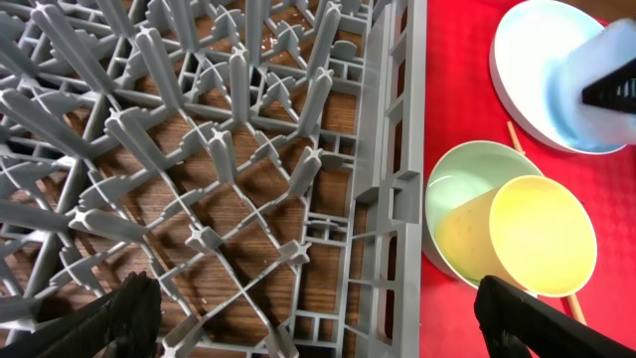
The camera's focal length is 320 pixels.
Tell me the distance from the viewpoint to the yellow-green cup at <518, 237>.
8.9 inches
How much does the wrist need to advance for the fingertips to be even with the green bowl at <482, 163>?
7.4 inches
Which way should the end effector shift to line up with the yellow-green cup at <518, 237>, left or right?
Right
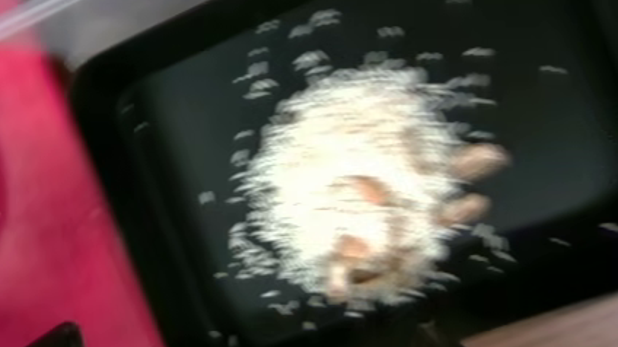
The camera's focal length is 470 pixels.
Tell me the distance from the viewpoint to the shallow black rectangular tray at <602, 129>.
9.0 inches
Which way should the end effector shift to line up with the shallow black rectangular tray at <602, 129>, left or right?
Right
